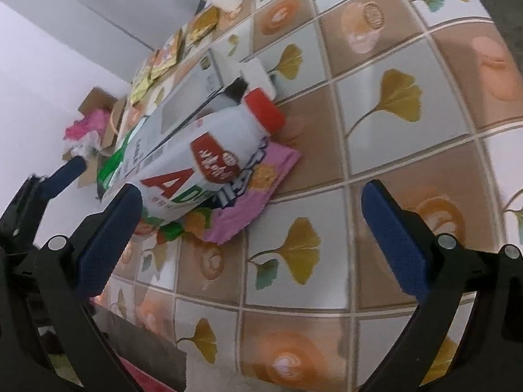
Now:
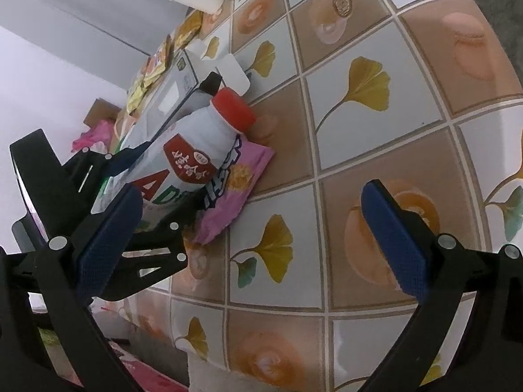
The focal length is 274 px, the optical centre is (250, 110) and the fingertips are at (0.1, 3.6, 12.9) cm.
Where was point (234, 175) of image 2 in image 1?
[258, 175]
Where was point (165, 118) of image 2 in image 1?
[187, 115]
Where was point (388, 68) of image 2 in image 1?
[420, 82]
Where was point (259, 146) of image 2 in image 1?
[287, 148]
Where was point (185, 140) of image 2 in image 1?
[215, 139]
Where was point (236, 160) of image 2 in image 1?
[261, 160]
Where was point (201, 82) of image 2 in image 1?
[232, 81]
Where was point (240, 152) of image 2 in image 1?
[266, 152]
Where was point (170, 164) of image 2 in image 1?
[196, 163]
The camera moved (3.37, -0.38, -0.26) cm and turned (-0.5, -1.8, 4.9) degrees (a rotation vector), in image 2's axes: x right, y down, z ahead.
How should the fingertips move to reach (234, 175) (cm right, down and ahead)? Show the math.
Match in image 1: (258, 175)
Lens distortion: small
Corrected for the turn = (258, 175) rotated by (0.5, 1.8, -4.9) degrees = (272, 171)
Shift in x = 272 − 234 = 38 px
Pixels from centre = 272 − 250 = 22 px
Depth = (focal length × move right − pixels from centre × move ahead) / shift = (274 × 3.37 − 22 × (-0.26)) / 38 = (923.38 − (-5.72)) / 38 = 929.1 / 38 = 24.4 cm
Right of the camera = (x − centre x) × depth / focal length = (234 − 250) × 24.4 / 274 = -1.4 cm
Down from the camera = (y − centre y) × depth / focal length = (175 − 110) × 24.4 / 274 = 5.8 cm
Offset = (right, down, depth) − fingertips = (-1.4, 5.8, 24.4) − (0.1, 3.6, 12.9) = (-1.5, 2.2, 11.5) cm
Between the fingers? no
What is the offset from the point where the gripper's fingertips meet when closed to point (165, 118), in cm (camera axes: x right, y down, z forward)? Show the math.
Match in image 1: (187, 115)
Lens distortion: small
Corrected for the turn = (187, 115) rotated by (0.5, 1.8, -4.9) degrees = (197, 118)
Shift in x = 197 − 165 = 32 px
Pixels from centre = 197 − 250 = -53 px
Depth = (focal length × move right − pixels from centre × move ahead) / shift = (274 × 3.37 − (-53) × (-0.26)) / 32 = (923.38 − 13.78) / 32 = 909.6 / 32 = 28.4 cm
Right of the camera ≈ -9.1 cm
Down from the camera ≈ 0.9 cm
Offset = (right, down, depth) − fingertips = (-9.1, 0.9, 28.4) − (0.1, 3.6, 12.9) = (-9.2, -2.7, 15.5) cm
Between the fingers? no
